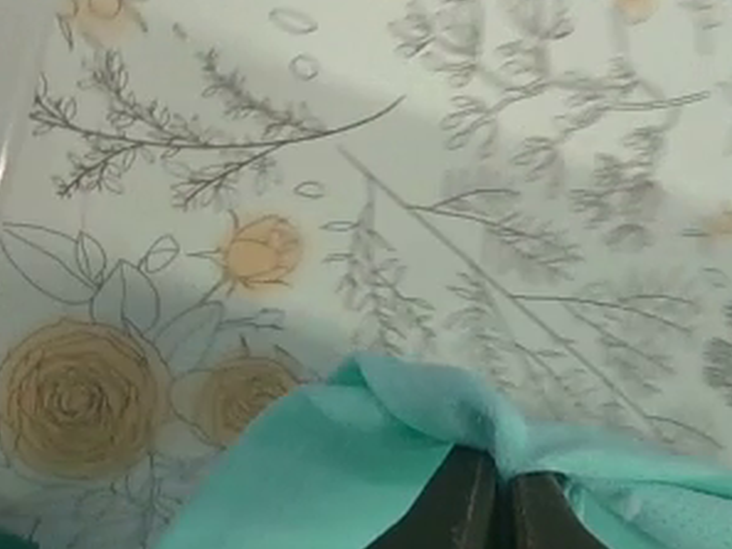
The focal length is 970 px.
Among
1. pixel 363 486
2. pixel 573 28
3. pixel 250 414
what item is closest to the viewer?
pixel 363 486

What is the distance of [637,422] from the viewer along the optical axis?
0.291 metres

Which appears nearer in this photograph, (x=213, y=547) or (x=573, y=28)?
(x=213, y=547)

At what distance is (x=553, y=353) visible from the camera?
0.280m

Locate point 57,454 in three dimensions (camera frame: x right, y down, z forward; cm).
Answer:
(-7.3, 4.3, 24.0)

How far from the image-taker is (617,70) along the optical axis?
0.279 m

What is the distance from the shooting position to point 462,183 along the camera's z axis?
26.7cm

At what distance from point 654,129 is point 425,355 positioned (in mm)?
98

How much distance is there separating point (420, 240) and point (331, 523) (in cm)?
9.7

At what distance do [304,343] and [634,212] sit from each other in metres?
0.107

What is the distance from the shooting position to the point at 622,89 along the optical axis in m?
0.280

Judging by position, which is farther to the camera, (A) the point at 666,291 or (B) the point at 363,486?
(A) the point at 666,291

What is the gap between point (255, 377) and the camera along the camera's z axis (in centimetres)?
25.3

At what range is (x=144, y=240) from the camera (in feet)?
0.795

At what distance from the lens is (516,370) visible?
27.7 cm

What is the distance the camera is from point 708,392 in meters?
0.299

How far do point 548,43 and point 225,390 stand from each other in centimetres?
13.0

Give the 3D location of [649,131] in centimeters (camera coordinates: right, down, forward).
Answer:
(8.5, -4.3, 28.4)

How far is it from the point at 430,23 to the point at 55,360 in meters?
0.127

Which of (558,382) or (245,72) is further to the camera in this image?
(558,382)

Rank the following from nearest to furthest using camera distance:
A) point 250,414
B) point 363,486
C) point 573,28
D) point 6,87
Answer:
point 363,486 < point 6,87 < point 250,414 < point 573,28

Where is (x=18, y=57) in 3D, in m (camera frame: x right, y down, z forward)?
(-0.076, -0.048, 0.230)

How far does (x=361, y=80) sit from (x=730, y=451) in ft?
0.556
